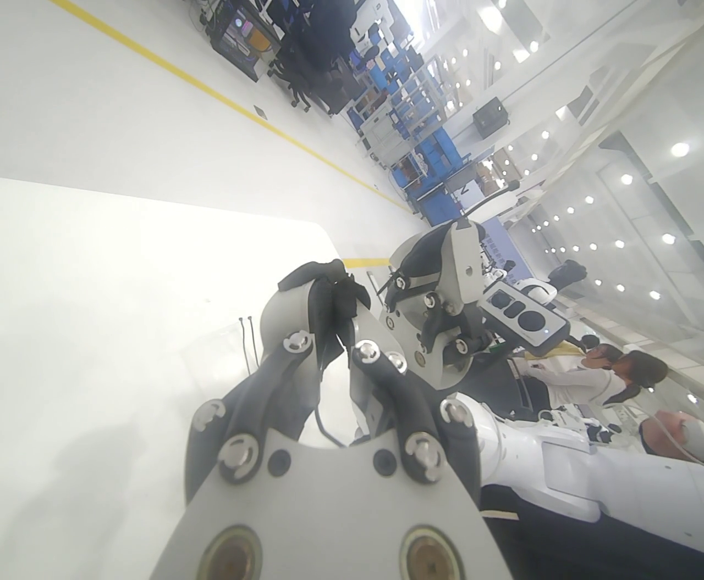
Give me the range from the camera to the spot at pixel 562,246. Reply in plain English.
Answer: It's about 6.00 m away.
Verify: the spot at pixel 224,362 has smaller depth from the camera than the spot at pixel 628,277. Reply YES or NO.
Answer: YES
Who is nearer to the camera, the spot at pixel 242,77 or the spot at pixel 457,199? Reply in plain English.
Answer: The closer one is the spot at pixel 242,77.
Determine whether the spot at pixel 581,113 is located at a distance greater than 2.7 m from the camera. Reply YES or NO.
Answer: YES
How far back from the lens is the spot at pixel 475,83? Reply in plain English.
Answer: Depth: 4.97 m.
Using depth, how far is the spot at pixel 457,199 from the spot at pixel 628,277? Reply in plain English.
Answer: Roughly 3.83 m in a straight line.
